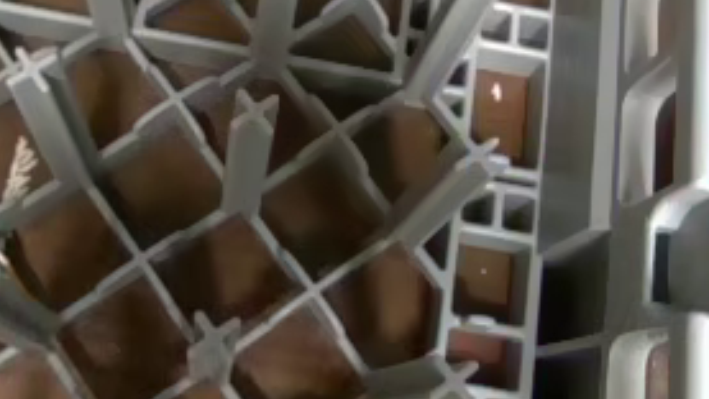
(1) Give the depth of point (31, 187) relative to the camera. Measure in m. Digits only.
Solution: 0.268
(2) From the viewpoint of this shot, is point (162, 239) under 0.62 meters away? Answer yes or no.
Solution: yes
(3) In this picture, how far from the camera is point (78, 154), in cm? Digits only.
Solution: 23.2
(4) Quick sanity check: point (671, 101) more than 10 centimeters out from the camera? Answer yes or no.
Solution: yes
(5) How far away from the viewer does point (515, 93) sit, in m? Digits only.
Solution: 0.303
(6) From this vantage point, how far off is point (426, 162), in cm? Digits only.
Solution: 28.9
